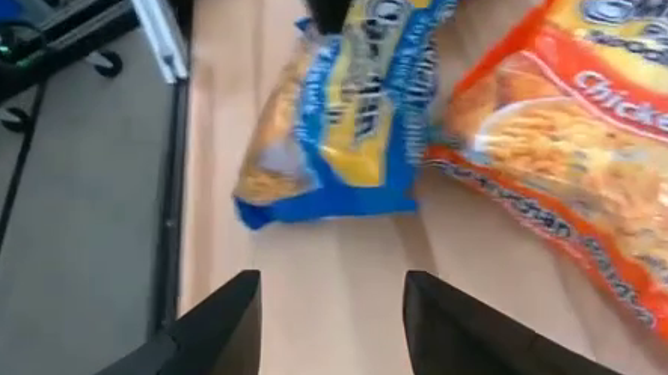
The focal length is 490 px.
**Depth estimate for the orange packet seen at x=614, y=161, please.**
17.9 cm

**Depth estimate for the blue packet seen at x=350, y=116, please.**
21.8 cm

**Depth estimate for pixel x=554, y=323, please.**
19.0 cm

